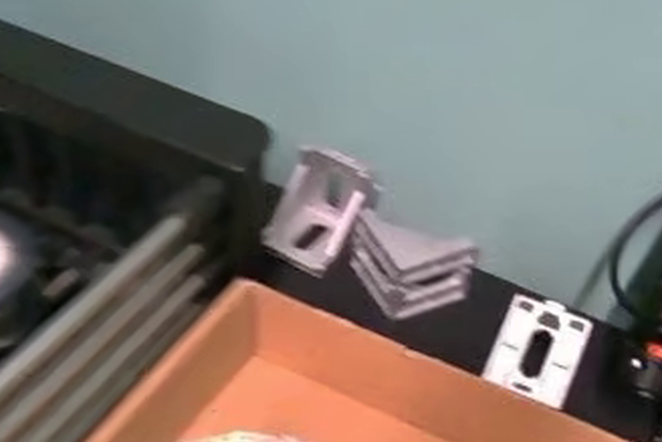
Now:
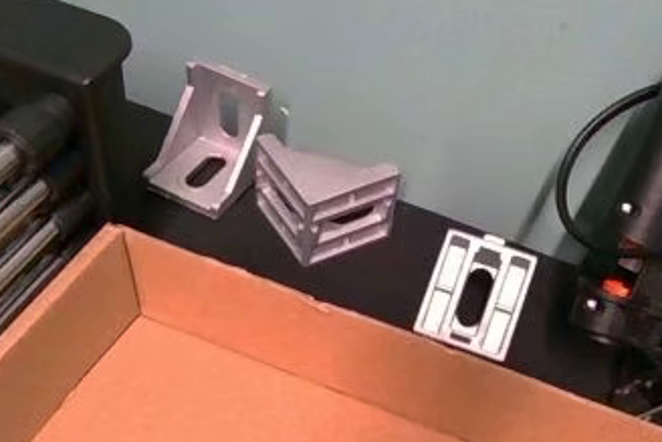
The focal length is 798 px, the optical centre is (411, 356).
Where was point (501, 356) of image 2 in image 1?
[558, 403]
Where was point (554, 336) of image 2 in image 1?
[603, 388]
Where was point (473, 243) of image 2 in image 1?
[536, 307]
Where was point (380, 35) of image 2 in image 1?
[465, 130]
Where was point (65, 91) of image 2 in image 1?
[221, 175]
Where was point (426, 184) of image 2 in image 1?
[497, 254]
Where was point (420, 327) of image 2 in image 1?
[488, 376]
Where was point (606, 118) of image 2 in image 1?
[653, 207]
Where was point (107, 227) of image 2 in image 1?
[236, 281]
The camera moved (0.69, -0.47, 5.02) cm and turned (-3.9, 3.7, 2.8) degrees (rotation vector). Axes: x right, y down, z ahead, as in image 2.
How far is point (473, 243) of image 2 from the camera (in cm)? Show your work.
Same point in image 1: (536, 307)
Lens distortion: small
Without the rotation = (536, 307) rotated by (3.9, -3.7, -2.8) degrees = (480, 248)
Disparity in x = 480 − 473 = 7 px, too small to triangulate
Depth by eye ≈ 28.0 cm
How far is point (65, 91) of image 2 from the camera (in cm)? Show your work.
Same point in image 1: (221, 175)
Lens distortion: small
Without the rotation = (221, 175) rotated by (3.9, -3.7, -2.8) degrees = (151, 124)
Disparity in x = 151 − 65 = 86 px
Pixels from centre = 151 − 411 = -260 px
Depth = (focal length × move right − pixels from centre × move ahead) ÷ disparity = (798 × 0.69 − (-260) × 5.02) ÷ 86 = (550.62 − (-1305.2)) ÷ 86 = 1855.82 ÷ 86 = 21.6 cm
